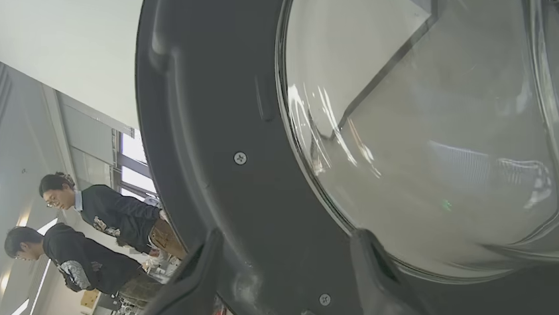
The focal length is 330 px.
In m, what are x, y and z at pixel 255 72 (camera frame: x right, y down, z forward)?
(-0.014, -0.049, 0.193)

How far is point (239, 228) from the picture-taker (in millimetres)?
187

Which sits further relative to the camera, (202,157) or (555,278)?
(555,278)

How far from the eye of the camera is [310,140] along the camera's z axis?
0.637ft

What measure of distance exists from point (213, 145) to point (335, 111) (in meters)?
0.074

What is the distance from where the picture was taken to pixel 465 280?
0.711 feet

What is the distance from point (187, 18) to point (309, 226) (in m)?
0.138

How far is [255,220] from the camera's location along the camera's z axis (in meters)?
0.189

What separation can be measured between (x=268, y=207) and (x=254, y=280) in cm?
4.4

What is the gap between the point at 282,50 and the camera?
0.635 feet

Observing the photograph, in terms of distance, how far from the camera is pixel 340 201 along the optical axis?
19.8 cm

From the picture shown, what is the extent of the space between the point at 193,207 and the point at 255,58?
0.094m

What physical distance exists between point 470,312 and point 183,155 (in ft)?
0.707

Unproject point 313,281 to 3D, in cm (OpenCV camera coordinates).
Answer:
(2.0, 7.4, 18.9)

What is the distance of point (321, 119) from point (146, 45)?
111 mm

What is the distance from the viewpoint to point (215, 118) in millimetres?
189

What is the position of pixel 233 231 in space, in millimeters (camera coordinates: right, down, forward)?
(-27, 43, 187)

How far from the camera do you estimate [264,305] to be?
186 millimetres

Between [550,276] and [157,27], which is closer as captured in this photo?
[157,27]

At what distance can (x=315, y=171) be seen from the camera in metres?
0.196
